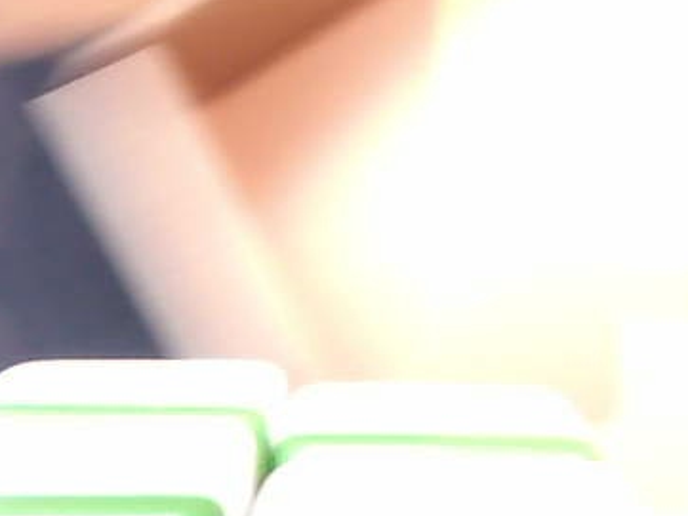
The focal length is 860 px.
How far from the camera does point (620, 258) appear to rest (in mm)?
209

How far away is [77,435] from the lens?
7.6 centimetres

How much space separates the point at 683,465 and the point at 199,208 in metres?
0.133

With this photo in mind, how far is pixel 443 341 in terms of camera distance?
21.1 centimetres

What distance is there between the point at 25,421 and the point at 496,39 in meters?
0.161

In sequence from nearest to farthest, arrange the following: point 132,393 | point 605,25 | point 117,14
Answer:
point 132,393, point 117,14, point 605,25

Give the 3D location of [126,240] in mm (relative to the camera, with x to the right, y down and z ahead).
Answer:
(-41, -3, 165)

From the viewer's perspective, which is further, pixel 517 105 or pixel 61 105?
pixel 517 105

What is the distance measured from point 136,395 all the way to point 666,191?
6.25 inches

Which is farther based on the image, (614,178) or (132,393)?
(614,178)

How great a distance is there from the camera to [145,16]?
6.10 inches

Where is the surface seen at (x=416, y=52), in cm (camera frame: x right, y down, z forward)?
(1.8, -5.1, 21.0)

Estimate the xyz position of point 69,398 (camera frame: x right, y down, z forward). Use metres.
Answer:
(-0.026, 0.013, 0.085)

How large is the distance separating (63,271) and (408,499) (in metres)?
0.168

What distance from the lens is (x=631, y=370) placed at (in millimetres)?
209

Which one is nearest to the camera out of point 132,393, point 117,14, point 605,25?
point 132,393

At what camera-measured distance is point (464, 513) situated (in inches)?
2.61

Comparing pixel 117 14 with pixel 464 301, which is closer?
pixel 117 14

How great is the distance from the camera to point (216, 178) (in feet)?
0.518

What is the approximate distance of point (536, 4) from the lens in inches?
8.22

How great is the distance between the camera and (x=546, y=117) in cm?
20.9

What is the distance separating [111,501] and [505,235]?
15.9 cm

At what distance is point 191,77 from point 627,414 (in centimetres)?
13.0
